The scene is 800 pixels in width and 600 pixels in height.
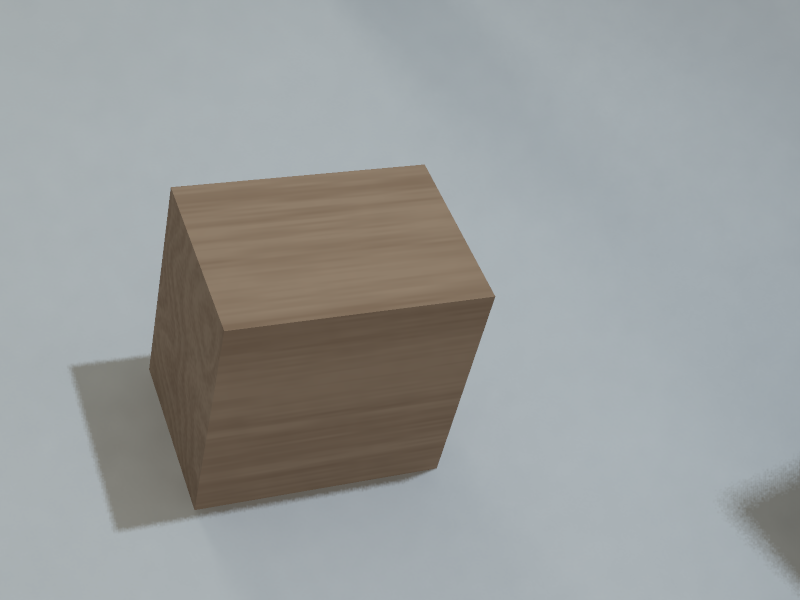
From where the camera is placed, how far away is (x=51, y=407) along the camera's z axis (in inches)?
15.09

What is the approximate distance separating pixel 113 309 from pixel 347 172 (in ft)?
0.275

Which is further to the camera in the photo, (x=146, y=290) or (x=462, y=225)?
(x=462, y=225)

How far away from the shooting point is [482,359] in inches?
16.73

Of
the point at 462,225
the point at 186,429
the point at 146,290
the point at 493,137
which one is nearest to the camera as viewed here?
the point at 186,429

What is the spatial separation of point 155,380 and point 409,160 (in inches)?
5.05

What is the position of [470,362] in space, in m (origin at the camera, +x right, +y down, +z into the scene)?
(0.017, 0.015, 0.365)

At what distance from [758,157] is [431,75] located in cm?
11.6

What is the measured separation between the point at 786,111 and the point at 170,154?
0.740 ft

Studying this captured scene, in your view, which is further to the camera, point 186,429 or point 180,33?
point 180,33

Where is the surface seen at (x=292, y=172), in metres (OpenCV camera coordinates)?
(-0.033, -0.039, 0.466)

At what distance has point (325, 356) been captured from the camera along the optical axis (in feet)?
1.127

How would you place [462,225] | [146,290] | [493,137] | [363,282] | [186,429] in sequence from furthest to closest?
[493,137], [462,225], [146,290], [186,429], [363,282]

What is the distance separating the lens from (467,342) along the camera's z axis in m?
0.359

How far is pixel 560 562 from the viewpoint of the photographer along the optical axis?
380 millimetres

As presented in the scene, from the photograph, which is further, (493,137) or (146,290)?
(493,137)

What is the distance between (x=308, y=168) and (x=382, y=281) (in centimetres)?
13.1

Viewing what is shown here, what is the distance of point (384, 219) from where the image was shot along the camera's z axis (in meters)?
0.361

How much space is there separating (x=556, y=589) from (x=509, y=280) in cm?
10.9

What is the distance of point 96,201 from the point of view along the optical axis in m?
0.439

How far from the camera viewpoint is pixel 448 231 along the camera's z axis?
36.2 centimetres

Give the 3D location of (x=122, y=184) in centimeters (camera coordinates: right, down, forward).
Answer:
(-8.2, -3.4, 44.7)

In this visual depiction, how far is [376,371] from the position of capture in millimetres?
354
